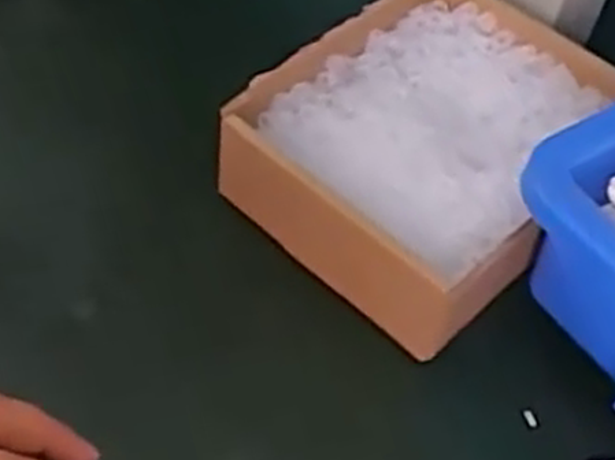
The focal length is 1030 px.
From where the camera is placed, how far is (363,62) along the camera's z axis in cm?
50.8

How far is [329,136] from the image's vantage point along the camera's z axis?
487 millimetres

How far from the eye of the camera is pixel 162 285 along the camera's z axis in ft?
1.486

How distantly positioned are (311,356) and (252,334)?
2.7 cm

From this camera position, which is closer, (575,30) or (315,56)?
(315,56)

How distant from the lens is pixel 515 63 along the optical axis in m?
0.519

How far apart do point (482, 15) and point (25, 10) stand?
0.858ft

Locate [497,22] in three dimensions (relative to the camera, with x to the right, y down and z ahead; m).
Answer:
(0.097, -0.106, 0.528)

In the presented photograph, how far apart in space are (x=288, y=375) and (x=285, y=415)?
0.019m

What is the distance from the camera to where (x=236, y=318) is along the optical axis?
0.451 metres

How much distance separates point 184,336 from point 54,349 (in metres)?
0.055

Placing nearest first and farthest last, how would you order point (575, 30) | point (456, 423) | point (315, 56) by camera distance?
point (456, 423) < point (315, 56) < point (575, 30)

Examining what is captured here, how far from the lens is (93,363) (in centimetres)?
43.0

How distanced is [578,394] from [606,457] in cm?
2.8

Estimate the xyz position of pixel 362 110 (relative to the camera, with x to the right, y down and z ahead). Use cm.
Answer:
(2.6, -5.7, 49.4)

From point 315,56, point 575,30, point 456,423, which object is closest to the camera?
point 456,423

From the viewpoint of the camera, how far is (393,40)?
515 millimetres

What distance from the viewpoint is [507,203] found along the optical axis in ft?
1.481

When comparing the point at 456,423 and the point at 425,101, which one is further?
the point at 425,101

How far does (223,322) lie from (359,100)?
0.421ft

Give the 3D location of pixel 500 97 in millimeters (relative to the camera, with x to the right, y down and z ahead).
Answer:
(93, -65, 507)

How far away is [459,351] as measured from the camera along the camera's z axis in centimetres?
46.1
